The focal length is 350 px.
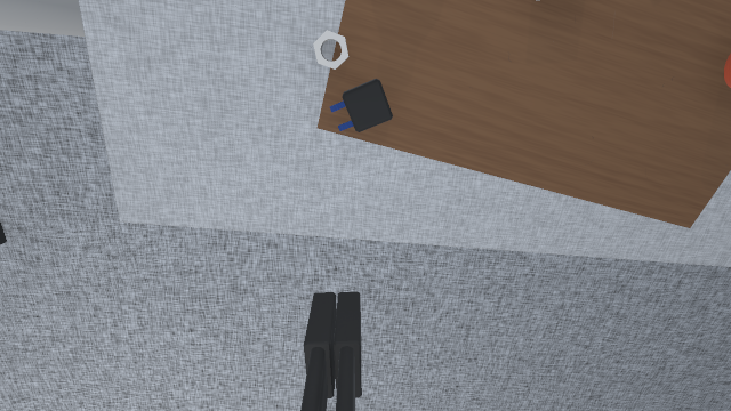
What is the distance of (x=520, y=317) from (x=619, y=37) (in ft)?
3.727

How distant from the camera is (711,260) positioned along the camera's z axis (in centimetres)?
48.3

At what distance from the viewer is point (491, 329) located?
130.8 cm

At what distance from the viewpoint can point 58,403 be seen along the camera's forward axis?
4.558 ft

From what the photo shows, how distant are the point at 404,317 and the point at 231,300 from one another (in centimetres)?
61.8

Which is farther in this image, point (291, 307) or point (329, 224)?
point (291, 307)

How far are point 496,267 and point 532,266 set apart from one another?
0.415 feet

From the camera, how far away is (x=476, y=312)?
1.275 meters

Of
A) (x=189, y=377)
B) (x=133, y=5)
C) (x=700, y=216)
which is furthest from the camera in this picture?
(x=189, y=377)

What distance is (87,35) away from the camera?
355mm

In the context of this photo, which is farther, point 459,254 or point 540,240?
point 459,254

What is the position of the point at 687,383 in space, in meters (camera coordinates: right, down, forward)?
(1.328, 0.734, 1.450)

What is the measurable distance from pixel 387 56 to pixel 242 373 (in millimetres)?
1370

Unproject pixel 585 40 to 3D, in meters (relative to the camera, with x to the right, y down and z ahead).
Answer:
(0.232, -0.174, 0.370)

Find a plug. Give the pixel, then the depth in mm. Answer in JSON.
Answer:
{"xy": [364, 106], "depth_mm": 364}

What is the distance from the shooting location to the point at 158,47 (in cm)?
36.0

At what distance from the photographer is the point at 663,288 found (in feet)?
4.128

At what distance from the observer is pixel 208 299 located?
1219mm

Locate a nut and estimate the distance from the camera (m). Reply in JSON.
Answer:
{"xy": [319, 49], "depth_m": 0.350}
